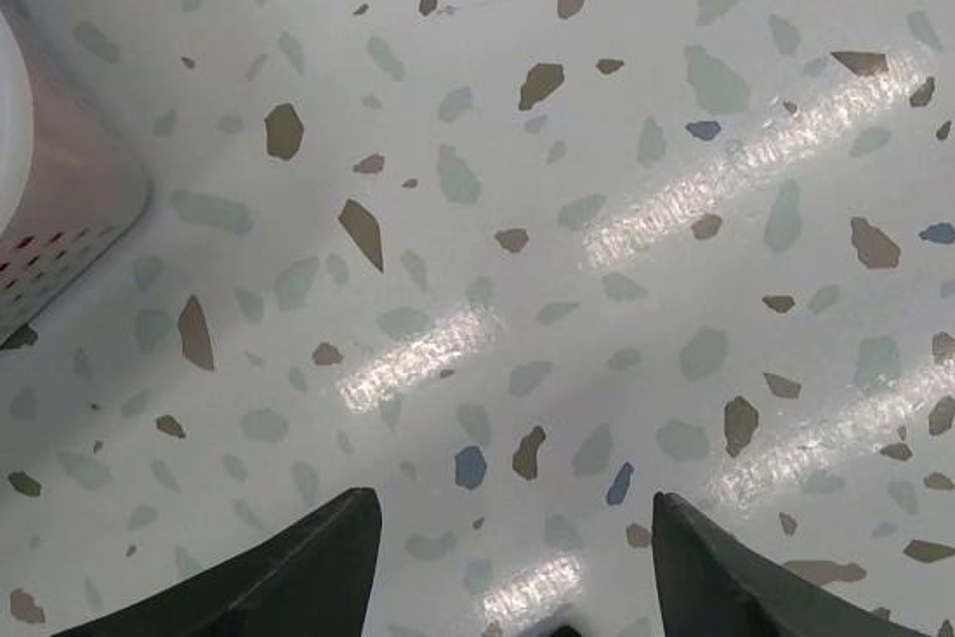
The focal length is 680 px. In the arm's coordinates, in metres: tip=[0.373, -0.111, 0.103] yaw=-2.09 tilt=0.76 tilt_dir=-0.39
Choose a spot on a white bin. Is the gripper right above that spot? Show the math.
White bin: at (63, 179)
Going straight down, the gripper lands at: (555, 438)
Gap right in the picture ≈ -0.132 m
Gap up in the picture ≈ 0.079 m
Picture right, in the arm's axes = (cos(yaw), sin(yaw)) = (cos(-2.09), sin(-2.09)) = (-0.496, -0.868)
Picture up, in the arm's axes = (-sin(yaw), cos(yaw)) = (0.868, -0.496)
Move = gap right · picture right + gap up · picture up = -0.132 · (-0.496, -0.868) + 0.079 · (0.868, -0.496) = (0.134, 0.075) m
Goal = tip + move = (0.373, -0.111) + (0.134, 0.075) = (0.507, -0.036) m
Length of the move = √(0.134² + 0.075²) = 0.154 m
Lined up (within 0.02 m)? 0.154 ≥ 0.02, so no
